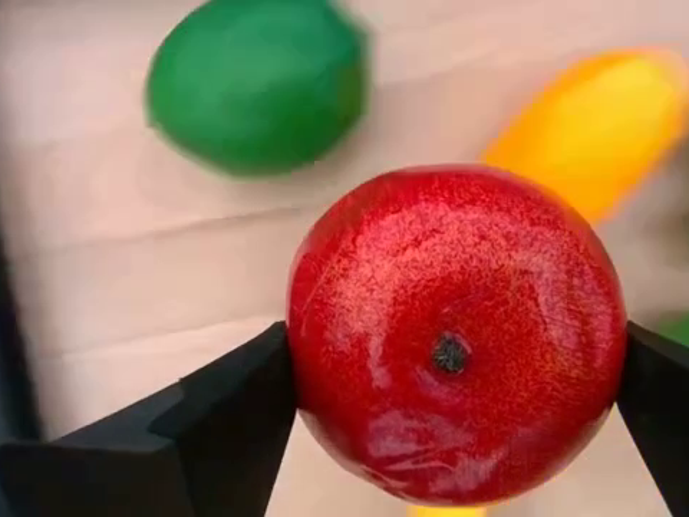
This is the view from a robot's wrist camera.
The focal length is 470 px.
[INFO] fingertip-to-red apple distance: 2.9cm
